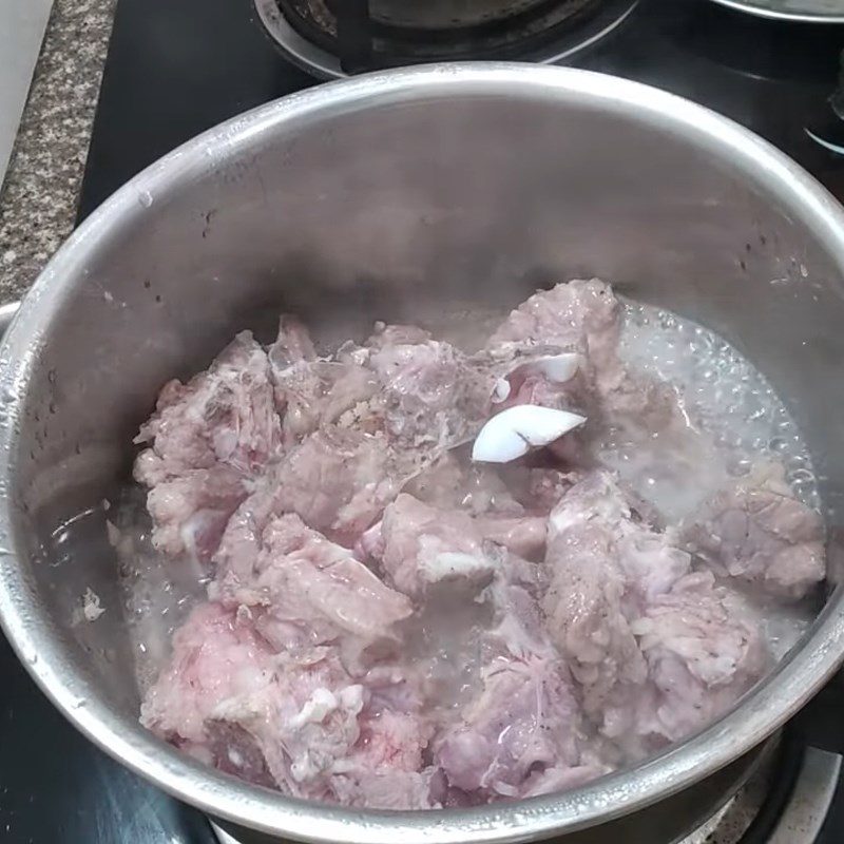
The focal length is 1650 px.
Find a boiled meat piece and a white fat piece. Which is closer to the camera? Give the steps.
Boiled meat piece: at (281, 715), depth ≈ 42.2 cm
White fat piece: at (521, 432), depth ≈ 49.3 cm
Comparison: 42.2 < 49.3
Answer: boiled meat piece
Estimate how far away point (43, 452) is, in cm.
44.7
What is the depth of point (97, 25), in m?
0.64
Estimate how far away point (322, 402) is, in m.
0.51
